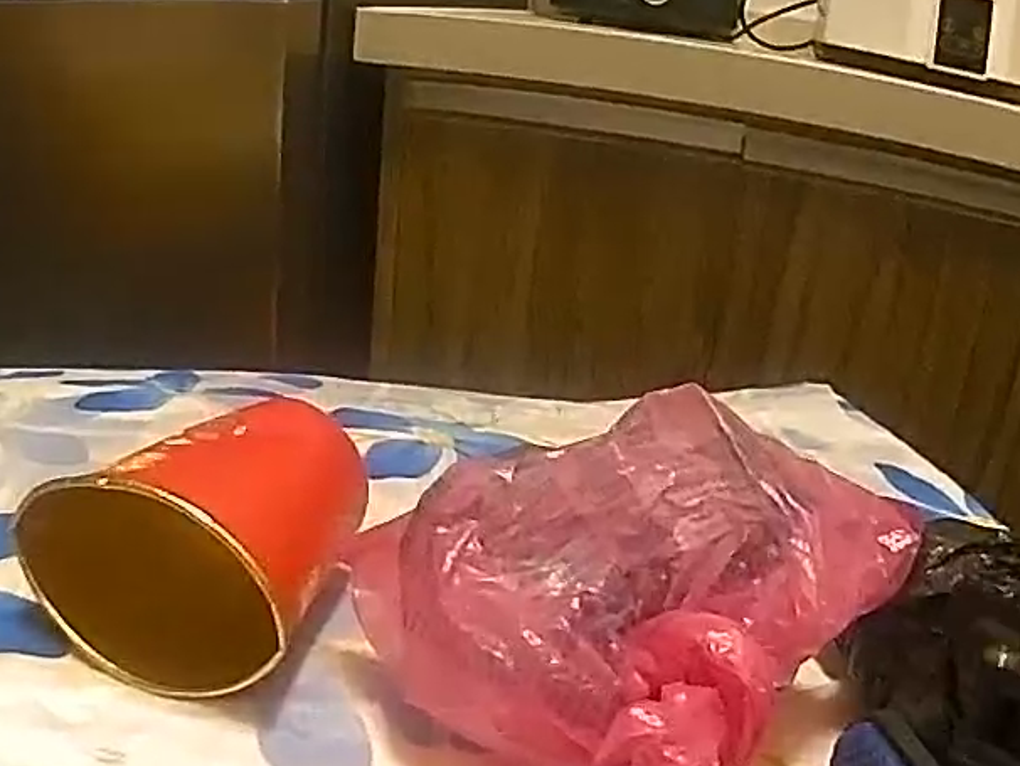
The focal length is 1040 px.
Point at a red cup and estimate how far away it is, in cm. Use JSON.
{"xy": [184, 564], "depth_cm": 25.7}
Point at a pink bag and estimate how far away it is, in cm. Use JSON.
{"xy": [595, 610], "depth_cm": 22.1}
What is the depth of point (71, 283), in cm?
93.7
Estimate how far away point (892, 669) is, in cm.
24.5
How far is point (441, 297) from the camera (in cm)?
94.9
